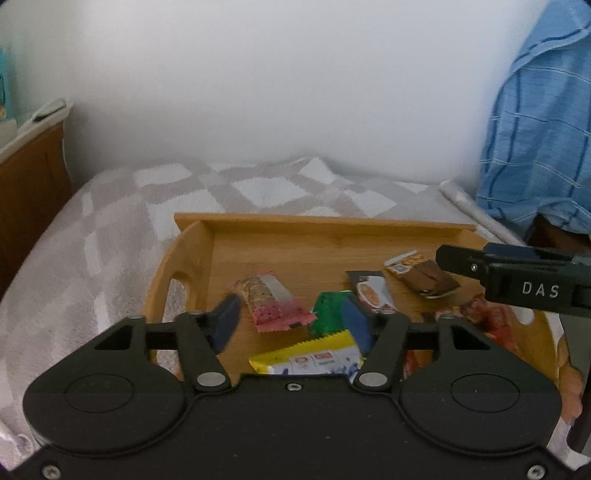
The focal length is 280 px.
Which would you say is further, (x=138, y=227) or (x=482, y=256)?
(x=138, y=227)

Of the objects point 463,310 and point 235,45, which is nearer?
point 463,310

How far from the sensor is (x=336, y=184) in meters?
0.401

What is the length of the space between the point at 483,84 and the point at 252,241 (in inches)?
20.39

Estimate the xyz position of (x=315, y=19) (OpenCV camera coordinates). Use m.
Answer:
(0.035, -0.334, 0.331)

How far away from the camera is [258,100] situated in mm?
416

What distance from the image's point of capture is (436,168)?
0.513 meters

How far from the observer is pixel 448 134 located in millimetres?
462

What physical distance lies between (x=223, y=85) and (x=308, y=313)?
38.1 cm

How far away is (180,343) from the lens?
7.6 centimetres

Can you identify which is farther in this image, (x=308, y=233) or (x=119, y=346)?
(x=308, y=233)

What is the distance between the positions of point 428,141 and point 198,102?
432mm

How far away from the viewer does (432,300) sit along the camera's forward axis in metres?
0.235

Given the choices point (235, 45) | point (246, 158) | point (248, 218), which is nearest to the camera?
point (248, 218)

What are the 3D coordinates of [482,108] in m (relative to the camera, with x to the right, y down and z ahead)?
(0.380, -0.254, 0.414)

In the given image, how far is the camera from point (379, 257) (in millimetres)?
279

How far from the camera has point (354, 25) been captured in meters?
0.337

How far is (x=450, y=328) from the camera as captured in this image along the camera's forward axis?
79 millimetres

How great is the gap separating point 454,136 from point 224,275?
505mm

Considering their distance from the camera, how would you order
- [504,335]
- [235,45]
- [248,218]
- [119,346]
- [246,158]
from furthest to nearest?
[246,158] > [235,45] > [248,218] > [504,335] > [119,346]

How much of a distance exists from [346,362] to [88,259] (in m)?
0.271

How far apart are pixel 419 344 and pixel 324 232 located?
0.688 feet

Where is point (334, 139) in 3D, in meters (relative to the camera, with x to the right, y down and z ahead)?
(0.073, -0.171, 0.472)
